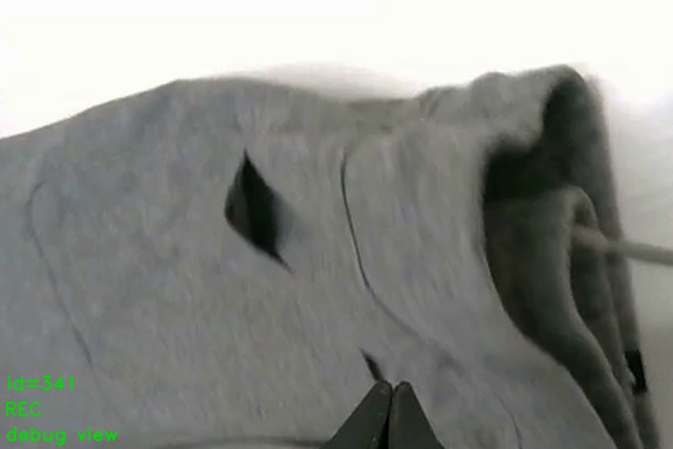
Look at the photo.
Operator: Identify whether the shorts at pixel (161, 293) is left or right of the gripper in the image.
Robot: Left.
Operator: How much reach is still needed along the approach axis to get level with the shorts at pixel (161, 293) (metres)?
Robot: 0.121 meters.
